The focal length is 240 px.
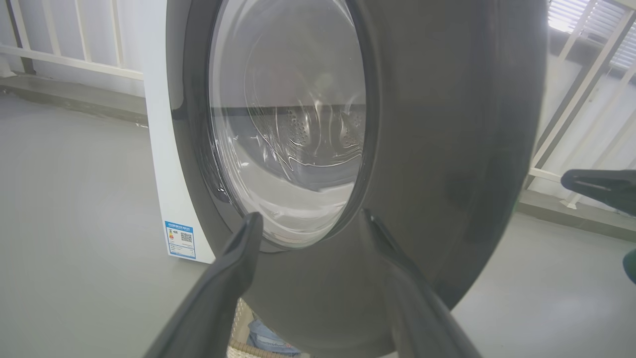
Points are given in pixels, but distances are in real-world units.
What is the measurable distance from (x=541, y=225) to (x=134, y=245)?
6.048 feet

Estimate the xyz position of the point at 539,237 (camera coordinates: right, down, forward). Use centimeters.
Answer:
(109.7, 22.7, 118.1)

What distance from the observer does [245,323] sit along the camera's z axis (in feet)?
1.670

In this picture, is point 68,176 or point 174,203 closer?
point 174,203

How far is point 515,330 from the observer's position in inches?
26.67

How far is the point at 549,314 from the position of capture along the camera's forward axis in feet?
2.479

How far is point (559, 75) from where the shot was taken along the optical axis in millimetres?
1197

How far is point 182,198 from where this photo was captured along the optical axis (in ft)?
1.724

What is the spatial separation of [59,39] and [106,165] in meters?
0.917

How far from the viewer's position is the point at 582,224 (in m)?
1.359

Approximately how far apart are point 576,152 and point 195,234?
1.971 meters

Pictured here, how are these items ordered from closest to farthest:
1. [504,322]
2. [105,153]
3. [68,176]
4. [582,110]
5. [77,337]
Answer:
1. [77,337]
2. [504,322]
3. [68,176]
4. [105,153]
5. [582,110]

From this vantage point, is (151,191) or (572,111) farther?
(572,111)

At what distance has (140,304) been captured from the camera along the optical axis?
530 mm

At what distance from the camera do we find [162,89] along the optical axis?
0.412 metres

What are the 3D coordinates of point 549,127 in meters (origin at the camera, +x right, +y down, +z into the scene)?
(1.287, -0.362, 1.311)

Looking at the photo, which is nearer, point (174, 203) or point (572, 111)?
point (174, 203)

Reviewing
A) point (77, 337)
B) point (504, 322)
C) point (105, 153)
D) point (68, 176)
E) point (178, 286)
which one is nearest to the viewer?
point (77, 337)

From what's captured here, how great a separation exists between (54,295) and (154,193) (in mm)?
424

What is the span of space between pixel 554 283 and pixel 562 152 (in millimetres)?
909

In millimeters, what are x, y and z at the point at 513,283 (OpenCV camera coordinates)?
(695, 327, 851)

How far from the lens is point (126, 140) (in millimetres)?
1138

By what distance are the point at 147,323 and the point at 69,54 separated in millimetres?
1598
